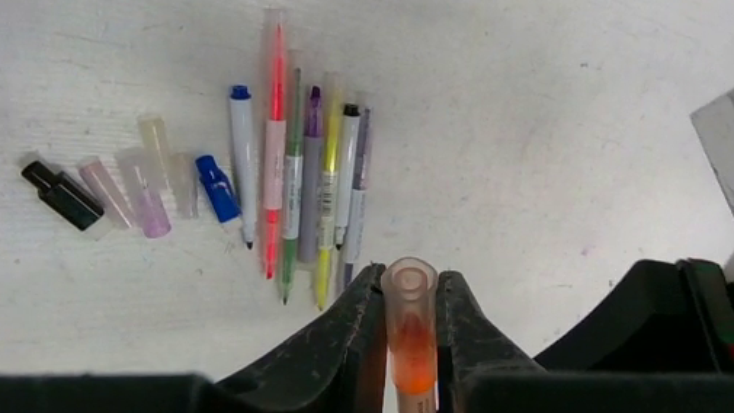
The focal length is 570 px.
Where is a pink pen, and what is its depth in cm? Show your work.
Position in the image: (276, 114)
Endpoints: (267, 278), (281, 18)
Size in the image = sqrt((281 - 267)**2 + (278 - 18)**2) = 260 px
Physical size ~ 13.9 cm
Depth = focal length * physical size / size in the image = 570 * 13.9 / 260 = 30.5 cm
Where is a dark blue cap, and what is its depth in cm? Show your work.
Position in the image: (215, 182)
Endpoints: (203, 156), (231, 219)
Size in the image = sqrt((231 - 203)**2 + (219 - 156)**2) = 69 px
Physical size ~ 3.3 cm
Depth = focal length * physical size / size in the image = 570 * 3.3 / 69 = 27.3 cm
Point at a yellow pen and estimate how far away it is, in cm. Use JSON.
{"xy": [332, 82], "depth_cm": 30.0}
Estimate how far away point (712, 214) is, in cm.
61.2
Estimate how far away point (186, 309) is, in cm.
30.7
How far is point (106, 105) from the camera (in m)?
0.25
